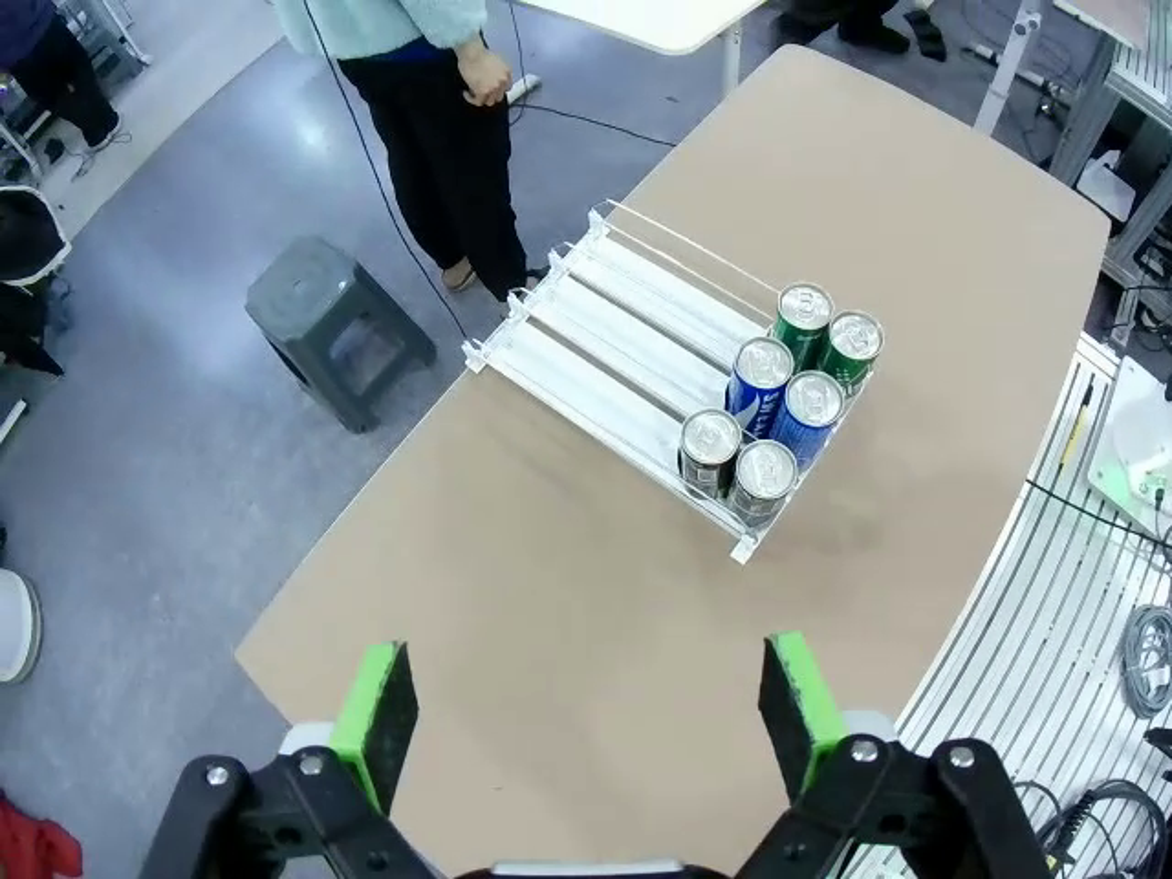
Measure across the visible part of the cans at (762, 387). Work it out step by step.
Actual size ≈ 4.7 cm
Opposite edges: (730, 375), (782, 395)
Size in the image = √((782 - 730)² + (395 - 375)²) = 56 px
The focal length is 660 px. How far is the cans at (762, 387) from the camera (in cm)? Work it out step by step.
Depth = focal length · actual size / size in the image = 660 · 4.7 / 56 = 55.4 cm
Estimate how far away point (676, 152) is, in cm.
82.6
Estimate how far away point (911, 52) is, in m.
2.12
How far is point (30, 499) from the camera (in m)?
1.77
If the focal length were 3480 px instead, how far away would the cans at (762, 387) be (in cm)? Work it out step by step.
Depth = focal length · actual size / size in the image = 3480 · 4.7 / 56 = 292.1 cm
